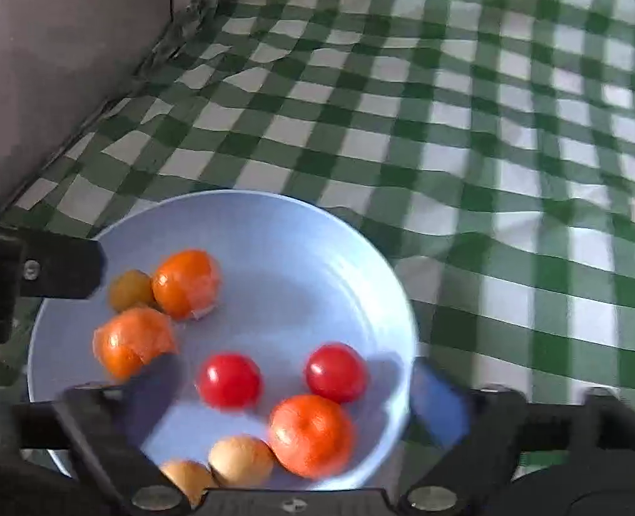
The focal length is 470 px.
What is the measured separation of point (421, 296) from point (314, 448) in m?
0.115

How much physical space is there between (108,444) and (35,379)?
0.527ft

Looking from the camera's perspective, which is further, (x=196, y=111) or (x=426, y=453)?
(x=196, y=111)

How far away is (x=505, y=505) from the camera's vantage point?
0.176ft

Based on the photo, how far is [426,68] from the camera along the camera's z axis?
0.403 m

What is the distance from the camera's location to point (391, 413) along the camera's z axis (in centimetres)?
19.9

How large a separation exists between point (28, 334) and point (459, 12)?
1.560ft

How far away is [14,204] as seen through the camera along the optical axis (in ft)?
0.944

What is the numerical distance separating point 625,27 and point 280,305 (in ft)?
1.491

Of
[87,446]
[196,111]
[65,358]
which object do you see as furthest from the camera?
[196,111]

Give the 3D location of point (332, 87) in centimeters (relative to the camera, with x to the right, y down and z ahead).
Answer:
(1.4, -14.7, 38.5)

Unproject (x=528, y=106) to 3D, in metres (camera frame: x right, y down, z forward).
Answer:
(0.190, -0.135, 0.374)

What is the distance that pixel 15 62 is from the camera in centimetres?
25.5

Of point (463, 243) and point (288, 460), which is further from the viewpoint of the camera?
point (463, 243)

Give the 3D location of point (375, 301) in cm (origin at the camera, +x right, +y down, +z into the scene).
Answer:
(3.0, 2.2, 23.7)

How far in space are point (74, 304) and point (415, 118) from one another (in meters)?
0.281

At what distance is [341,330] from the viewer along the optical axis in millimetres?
238

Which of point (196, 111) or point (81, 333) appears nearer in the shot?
point (81, 333)

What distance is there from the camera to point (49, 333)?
0.689 ft

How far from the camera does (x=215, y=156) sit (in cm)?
32.8

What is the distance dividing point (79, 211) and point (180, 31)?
24.5 centimetres

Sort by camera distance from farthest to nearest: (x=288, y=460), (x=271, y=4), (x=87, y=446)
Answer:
(x=271, y=4) > (x=288, y=460) > (x=87, y=446)

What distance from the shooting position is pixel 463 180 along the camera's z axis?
316 millimetres
